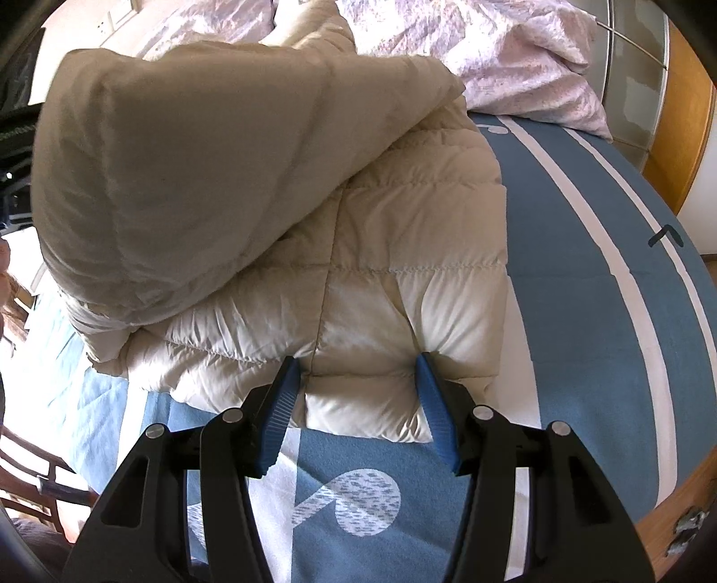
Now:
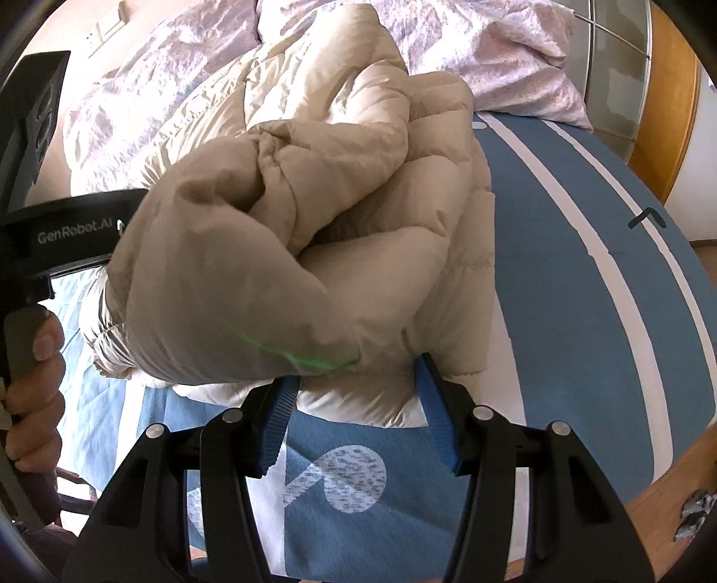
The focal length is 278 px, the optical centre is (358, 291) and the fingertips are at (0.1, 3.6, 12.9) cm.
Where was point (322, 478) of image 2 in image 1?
[334, 501]
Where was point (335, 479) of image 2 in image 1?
[348, 502]
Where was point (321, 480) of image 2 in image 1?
[332, 503]
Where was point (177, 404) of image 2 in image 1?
[180, 413]
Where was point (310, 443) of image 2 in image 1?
[322, 465]
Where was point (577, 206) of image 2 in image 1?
[600, 221]
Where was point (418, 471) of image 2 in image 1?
[433, 496]
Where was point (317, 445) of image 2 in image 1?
[329, 467]
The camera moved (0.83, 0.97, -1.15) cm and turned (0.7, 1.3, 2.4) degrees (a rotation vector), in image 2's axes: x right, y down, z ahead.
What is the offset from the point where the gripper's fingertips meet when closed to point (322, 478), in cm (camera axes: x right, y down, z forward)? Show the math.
In image 1: (334, 501)
Lens distortion: too large to triangulate
Estimated depth ≈ 12.0 cm
Right of the camera ≈ -1.8 cm
Down from the camera ≈ 9.8 cm
Offset = (right, down, depth) − fingertips = (-1.8, 9.8, 12.0) − (0.1, 3.6, 12.9) = (-1.9, 6.2, -0.9) cm
Is that point where the fingertips would close? no
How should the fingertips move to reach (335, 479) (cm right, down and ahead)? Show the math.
In image 1: (348, 502)
Lens distortion: too large to triangulate
Estimated depth ≈ 11.9 cm
Right of the camera ≈ -1.2 cm
Down from the camera ≈ 9.7 cm
Offset = (right, down, depth) − fingertips = (-1.2, 9.7, 11.9) − (0.1, 3.6, 12.9) = (-1.3, 6.1, -1.0) cm
Is that point where the fingertips would close? no
